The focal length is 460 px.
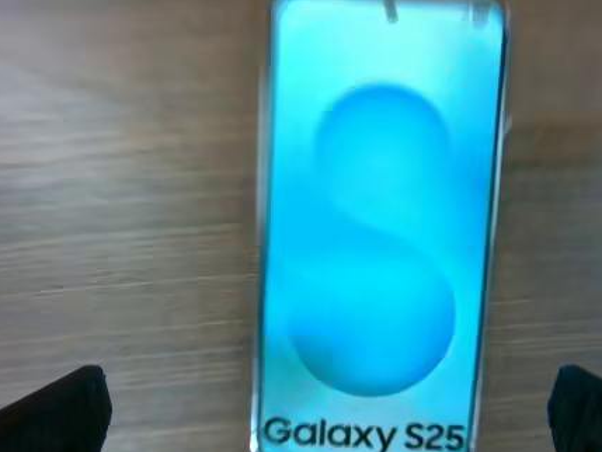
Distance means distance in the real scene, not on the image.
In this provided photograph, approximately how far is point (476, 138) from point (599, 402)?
0.081 meters

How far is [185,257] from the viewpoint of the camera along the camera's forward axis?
0.146 meters

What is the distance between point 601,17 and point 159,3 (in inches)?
5.37

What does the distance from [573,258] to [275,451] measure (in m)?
0.114

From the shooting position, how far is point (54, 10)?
14.1 cm

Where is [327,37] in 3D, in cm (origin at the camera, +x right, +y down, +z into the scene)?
(0.8, -5.5, 13.2)

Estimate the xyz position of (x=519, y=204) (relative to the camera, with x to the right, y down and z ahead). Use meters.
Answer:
(0.070, -0.007, 0.141)

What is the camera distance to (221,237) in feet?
0.476

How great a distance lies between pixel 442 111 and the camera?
5.21 inches

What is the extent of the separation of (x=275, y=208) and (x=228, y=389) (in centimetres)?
6.2

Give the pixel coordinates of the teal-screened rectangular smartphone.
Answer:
(382, 229)

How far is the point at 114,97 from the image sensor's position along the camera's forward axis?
142mm

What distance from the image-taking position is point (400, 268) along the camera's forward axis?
0.447ft

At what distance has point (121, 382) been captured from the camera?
0.492 feet

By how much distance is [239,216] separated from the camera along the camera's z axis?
0.474 feet
